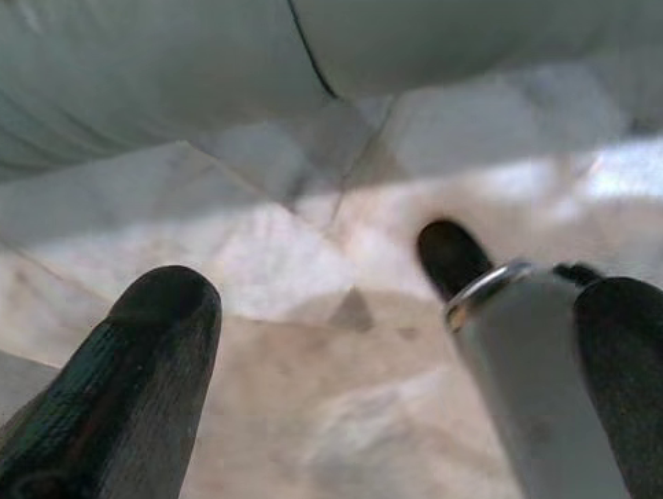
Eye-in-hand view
The distance from the camera to the point at (17, 327) is 30.6 inches.
In the real scene, the point at (143, 289) and the point at (17, 327) are separated by 31.5 inches, point to point.
The z-distance from the camera to the point at (76, 358) is 2.9 inches.
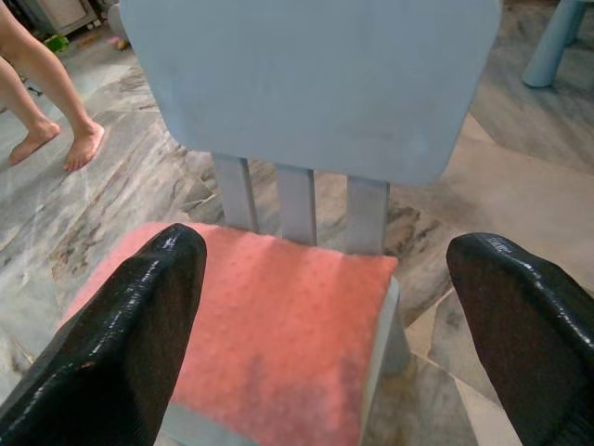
The distance from the camera to the point at (564, 357) is 2.4 inches.
In the real scene, the point at (472, 426) and the point at (564, 357) are separated by 28.9 inches, point to point.
The z-distance from the camera to the point at (81, 211) is 44.3 inches.
